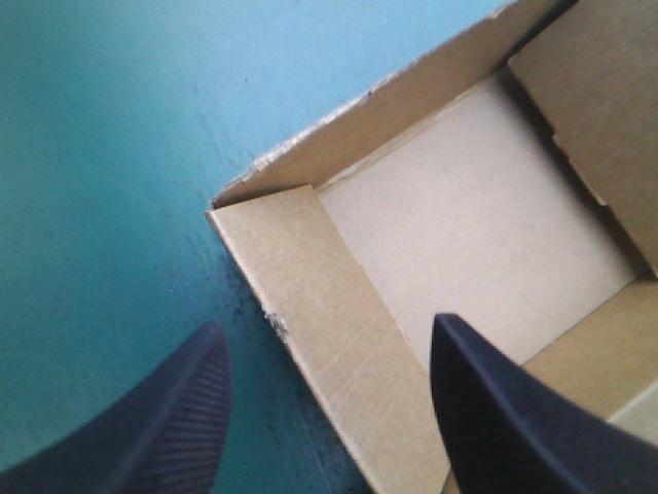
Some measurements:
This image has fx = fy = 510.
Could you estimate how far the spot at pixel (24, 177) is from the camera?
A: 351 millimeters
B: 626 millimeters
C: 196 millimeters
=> A
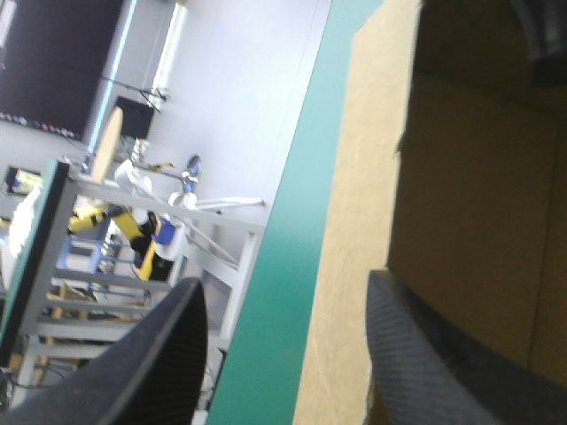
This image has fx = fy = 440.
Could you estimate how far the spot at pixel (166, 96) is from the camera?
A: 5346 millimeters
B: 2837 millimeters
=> A
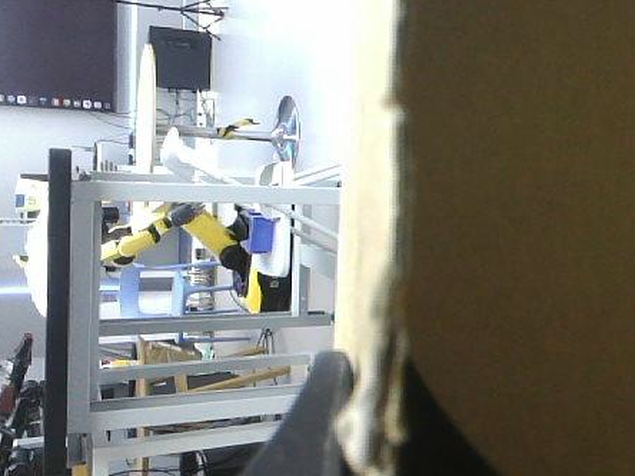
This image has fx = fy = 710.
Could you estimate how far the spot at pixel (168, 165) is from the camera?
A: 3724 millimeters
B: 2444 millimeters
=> B
